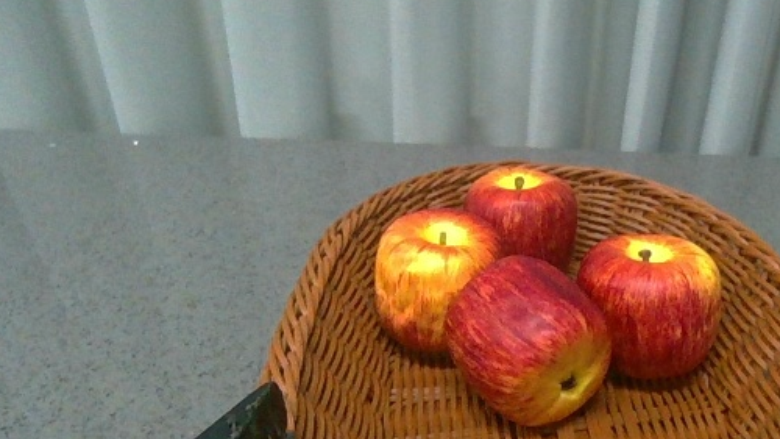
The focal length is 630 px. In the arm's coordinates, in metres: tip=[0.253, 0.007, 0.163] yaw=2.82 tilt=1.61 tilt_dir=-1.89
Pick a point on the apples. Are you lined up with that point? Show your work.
Apples: pixel (528, 339)
Going straight down, the gripper lands: below the image
Error right in the image ≈ 0.012 m
Error up in the image ≈ 0.129 m
Image right, in the arm's axes = (cos(yaw), sin(yaw)) = (cos(2.82), sin(2.82)) = (-0.949, 0.316)
Image up, in the arm's axes = (-sin(yaw), cos(yaw)) = (-0.316, -0.949)
Move = error right · image right + error up · image up = 0.012 · (-0.949, 0.316) + 0.129 · (-0.316, -0.949) = (-0.052, -0.119) m
Target = tip + move = (0.253, 0.007) + (-0.052, -0.119) = (0.201, -0.112) m
Length of the move = √((-0.052)² + (-0.119)²) = 0.130 m
Lined up (within 0.02 m)? 0.130 ≥ 0.02, so no
